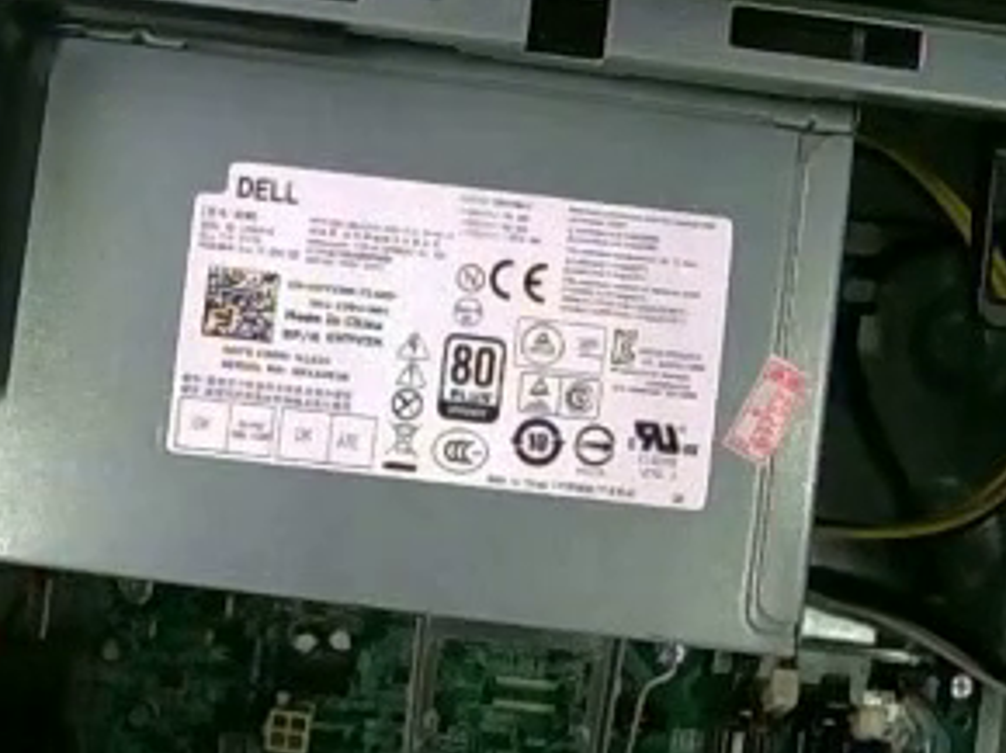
the big grey metal box, width
About 0.08 m.
What depth does the camera see the big grey metal box at?
About 0.20 m.
wondering how long the big grey metal box is
About 0.12 m.
